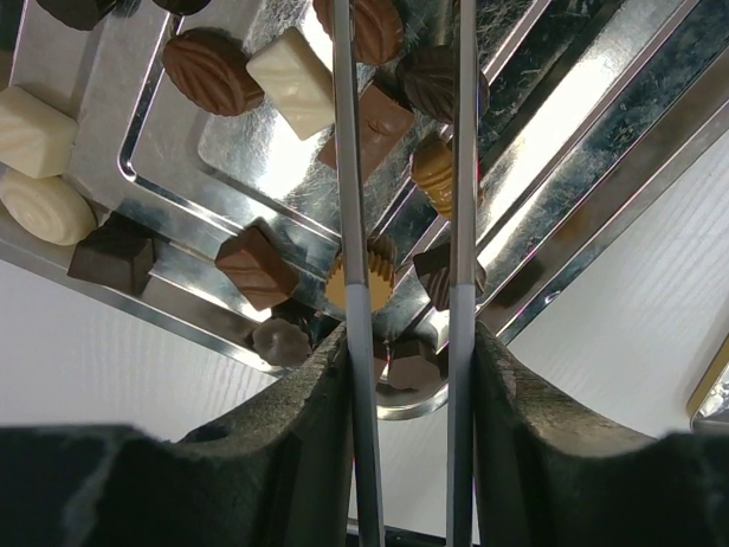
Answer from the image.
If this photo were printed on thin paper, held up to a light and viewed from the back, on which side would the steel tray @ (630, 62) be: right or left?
left
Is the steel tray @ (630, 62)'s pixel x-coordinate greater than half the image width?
yes
